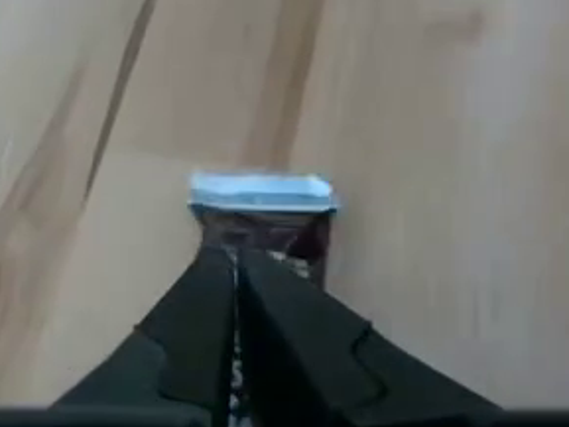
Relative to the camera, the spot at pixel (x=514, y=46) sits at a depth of 0.150 metres.
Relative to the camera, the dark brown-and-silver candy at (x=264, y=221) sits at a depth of 0.133 metres.
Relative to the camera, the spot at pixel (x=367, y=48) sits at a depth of 0.152 metres.
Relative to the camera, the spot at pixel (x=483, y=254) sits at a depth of 0.132 metres.
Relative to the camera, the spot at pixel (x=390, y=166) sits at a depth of 0.141 metres.
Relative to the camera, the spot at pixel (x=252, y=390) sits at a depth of 0.094 metres.
